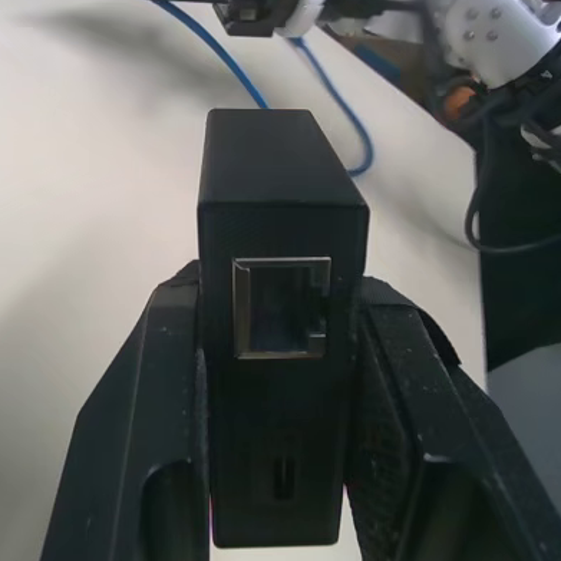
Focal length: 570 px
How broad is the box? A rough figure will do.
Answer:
~2 centimetres
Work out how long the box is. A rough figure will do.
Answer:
~7 centimetres
